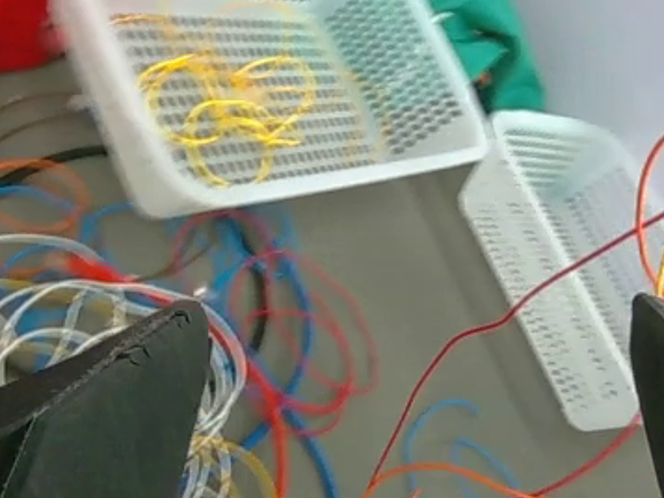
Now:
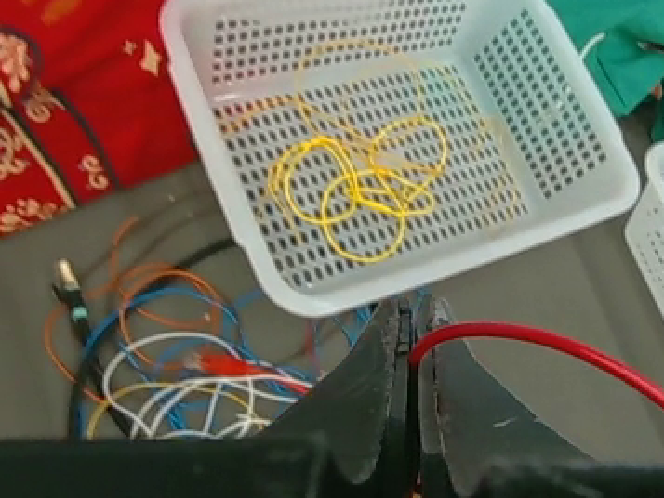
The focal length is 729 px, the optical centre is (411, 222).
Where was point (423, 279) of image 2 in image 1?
[314, 186]
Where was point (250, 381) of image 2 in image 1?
[119, 290]
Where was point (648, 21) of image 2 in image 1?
[485, 7]
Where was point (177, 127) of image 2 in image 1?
[36, 14]
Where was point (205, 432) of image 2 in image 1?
[70, 333]
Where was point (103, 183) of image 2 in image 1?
out of view
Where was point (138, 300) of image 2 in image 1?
out of view
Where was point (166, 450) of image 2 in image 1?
on the gripper
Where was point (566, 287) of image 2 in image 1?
[415, 238]
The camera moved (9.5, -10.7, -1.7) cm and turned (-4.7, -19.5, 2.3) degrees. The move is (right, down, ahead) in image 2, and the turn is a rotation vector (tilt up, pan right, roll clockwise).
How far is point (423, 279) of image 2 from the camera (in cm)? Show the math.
Same point in image 1: (314, 186)
Lens distortion: small
With the camera's turn undone = (314, 186) rotated by (4.7, 19.5, -2.3) degrees = (563, 123)
Disparity in y = 123 - 279 = -156 px
Pixels from centre = 123 - 222 = -99 px
Depth = (focal length · move down - pixels from centre · move ahead) / disparity = (729 · (-10.7) - (-99) · (-1.7)) / (-156) = (-7800.3 - 168.3) / (-156) = -7968.6 / (-156) = 51.1 cm
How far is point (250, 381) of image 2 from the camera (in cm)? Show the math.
Same point in image 1: (119, 290)
Lens distortion: small
With the camera's turn undone = (119, 290) rotated by (4.7, 19.5, -2.3) degrees = (384, 233)
Disparity in y = 233 - 381 = -148 px
Pixels from centre = 233 - 222 = 11 px
Depth = (focal length · move down - pixels from centre · move ahead) / disparity = (729 · (-10.7) - 11 · (-1.7)) / (-148) = (-7800.3 - (-18.7)) / (-148) = -7781.6 / (-148) = 52.6 cm
